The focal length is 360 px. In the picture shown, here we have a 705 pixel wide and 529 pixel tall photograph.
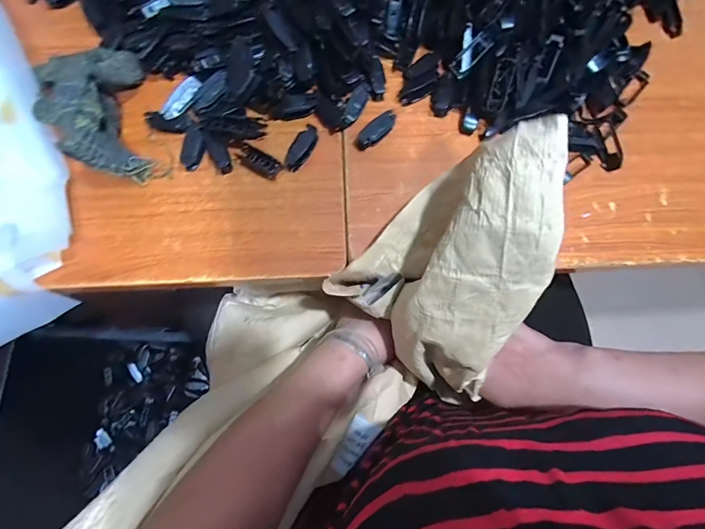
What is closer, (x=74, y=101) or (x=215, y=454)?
(x=215, y=454)

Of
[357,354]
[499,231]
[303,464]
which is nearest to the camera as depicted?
[499,231]

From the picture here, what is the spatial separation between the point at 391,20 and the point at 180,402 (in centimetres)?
89.9

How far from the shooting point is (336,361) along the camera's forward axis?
33.2cm

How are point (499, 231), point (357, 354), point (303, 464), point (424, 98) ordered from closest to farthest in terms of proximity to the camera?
point (499, 231), point (303, 464), point (357, 354), point (424, 98)

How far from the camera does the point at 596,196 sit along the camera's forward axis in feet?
1.221

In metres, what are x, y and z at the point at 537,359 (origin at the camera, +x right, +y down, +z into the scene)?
(0.158, 0.081, 0.303)

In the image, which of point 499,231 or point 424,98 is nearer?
point 499,231

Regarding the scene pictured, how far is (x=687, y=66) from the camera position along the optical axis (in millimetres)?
405

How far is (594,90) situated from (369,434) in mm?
420

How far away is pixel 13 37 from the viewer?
0.351 meters

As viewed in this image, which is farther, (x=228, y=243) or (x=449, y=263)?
(x=228, y=243)

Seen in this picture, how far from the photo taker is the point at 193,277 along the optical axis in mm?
348

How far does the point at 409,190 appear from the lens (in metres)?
0.366

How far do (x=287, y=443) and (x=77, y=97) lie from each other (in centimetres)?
33.9

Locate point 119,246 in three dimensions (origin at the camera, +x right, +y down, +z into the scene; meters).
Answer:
(-0.230, -0.017, 0.352)

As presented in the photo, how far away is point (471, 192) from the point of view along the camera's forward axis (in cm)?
26.0

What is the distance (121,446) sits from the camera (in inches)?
31.28

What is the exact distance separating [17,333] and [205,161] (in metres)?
0.254

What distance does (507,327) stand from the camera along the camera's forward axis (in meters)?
0.272

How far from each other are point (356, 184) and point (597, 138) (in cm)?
25.9

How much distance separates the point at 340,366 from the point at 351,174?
19.3 centimetres

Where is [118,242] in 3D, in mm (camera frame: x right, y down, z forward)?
(-232, -22, 353)
